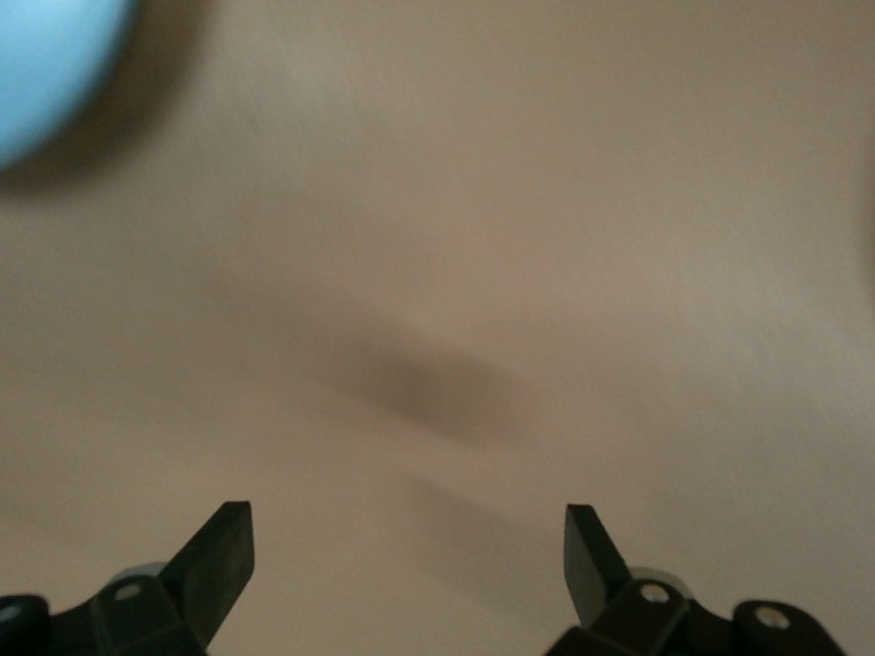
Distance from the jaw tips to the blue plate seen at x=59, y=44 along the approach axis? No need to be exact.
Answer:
Around 4 cm forward.
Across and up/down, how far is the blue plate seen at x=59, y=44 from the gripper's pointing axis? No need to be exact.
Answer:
The alignment correction needed for the blue plate seen at x=59, y=44 in the end effector's frame is 13 cm to the left and 17 cm up.
